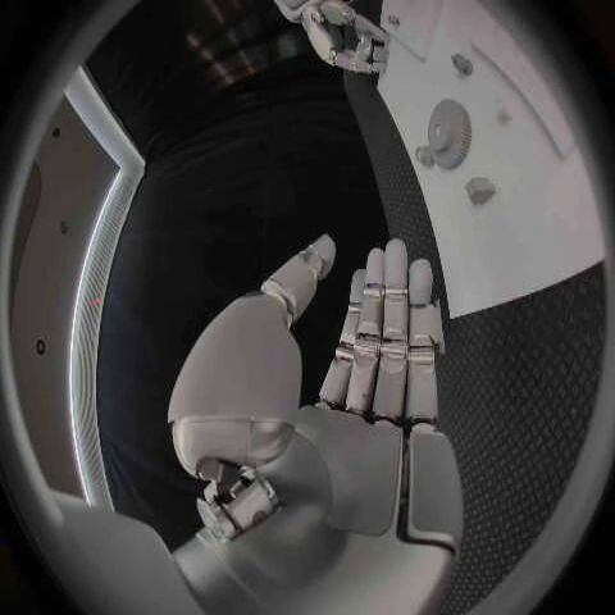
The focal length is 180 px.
How far is the spot at x=223, y=153 from me, looking through this camera?
a) 397.5 cm b) 44.6 cm c) 92.5 cm d) 191.7 cm
Answer: c
Camera-wise, the spot at x=210, y=213 or the spot at x=201, y=155, which is closer?
a) the spot at x=201, y=155 b) the spot at x=210, y=213
Answer: b
I want to know how far the spot at x=238, y=164 is from the camera.
a) 88.4 cm b) 53.7 cm c) 32.7 cm
Answer: a
What is the distance between the camera and the spot at x=249, y=178?
a) 179.2 cm b) 39.2 cm c) 83.8 cm
Answer: c
Compare the depth of the spot at x=441, y=205 and the spot at x=181, y=144. Which is farther?
a) the spot at x=441, y=205 b) the spot at x=181, y=144
Answer: b
